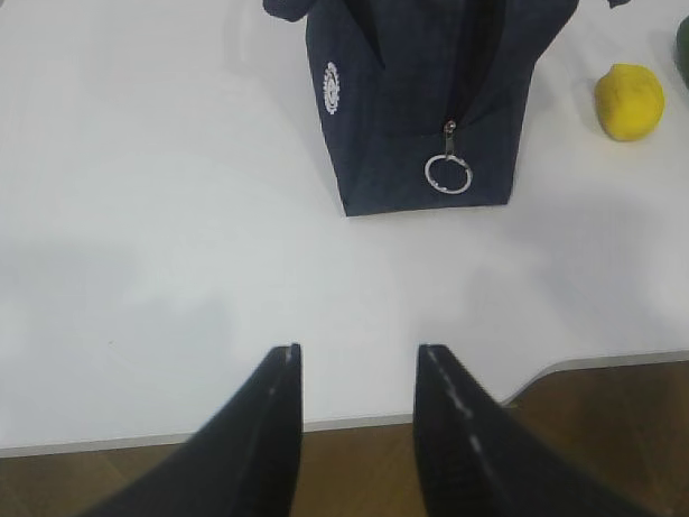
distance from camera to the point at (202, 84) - 48.9 cm
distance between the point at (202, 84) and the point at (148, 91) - 4.7 cm
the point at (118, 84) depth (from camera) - 49.2 cm
